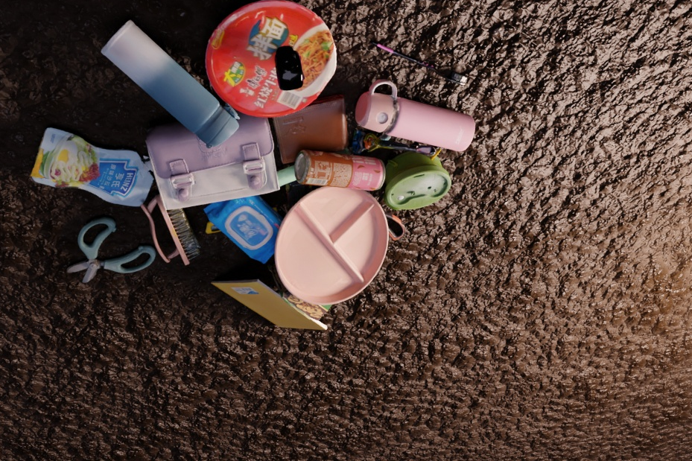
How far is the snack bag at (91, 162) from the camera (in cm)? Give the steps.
Edge pixels: (38, 153), (151, 186)
Real size parallel to the image plane ≈ 19.6 cm
Size in pixels = √((151 − 38)² + (186 − 153)²) = 118 px
Focal length ≈ 680 px
Distance = focal length × real size / size in pixels = 680 × 19.6 / 118 = 112.9 cm
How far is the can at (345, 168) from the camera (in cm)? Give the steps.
Edge pixels: (294, 166), (385, 175)
Real size parallel to the image plane ≈ 15.5 cm
Size in pixels = √((385 − 294)² + (175 − 166)²) = 91 px
Distance = focal length × real size / size in pixels = 680 × 15.5 / 91 = 115.8 cm
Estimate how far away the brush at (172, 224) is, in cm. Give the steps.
Edge pixels: (155, 195), (186, 265)
Real size parallel to the image plane ≈ 13.5 cm
Size in pixels = √((186 − 155)² + (265 − 195)²) = 77 px
Distance = focal length × real size / size in pixels = 680 × 13.5 / 77 = 119.2 cm
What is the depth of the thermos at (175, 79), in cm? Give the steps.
Edge pixels: (114, 34), (230, 137)
Real size parallel to the image plane ≈ 22.9 cm
Size in pixels = √((230 − 114)² + (137 − 34)²) = 155 px
Distance = focal length × real size / size in pixels = 680 × 22.9 / 155 = 100.5 cm
